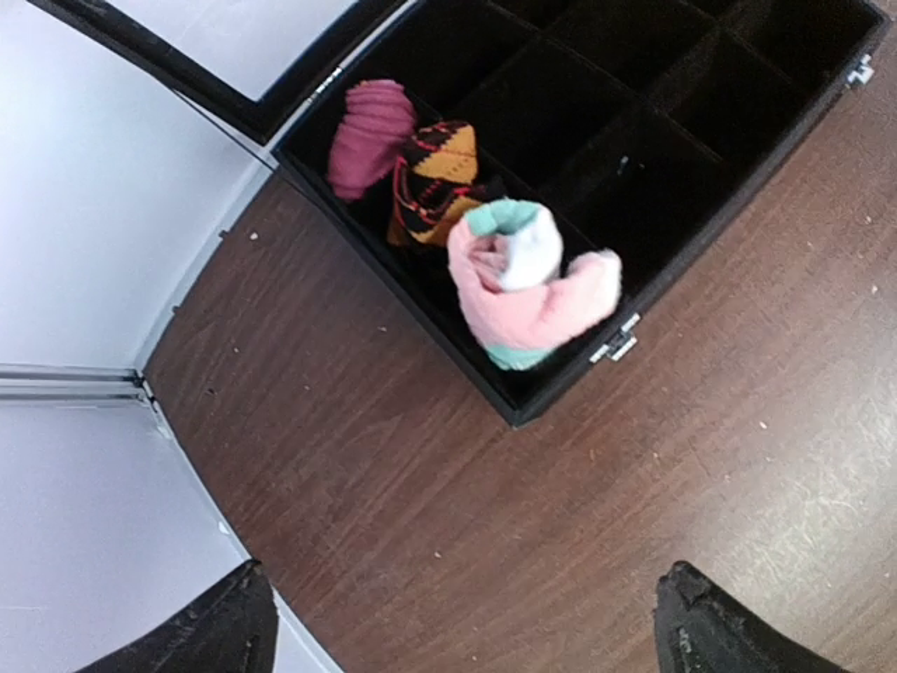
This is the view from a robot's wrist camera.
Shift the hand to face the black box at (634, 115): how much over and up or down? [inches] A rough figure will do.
4 inches right; 4 inches up
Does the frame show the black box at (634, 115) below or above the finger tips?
Above
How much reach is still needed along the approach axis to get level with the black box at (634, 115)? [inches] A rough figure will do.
Approximately 8 inches
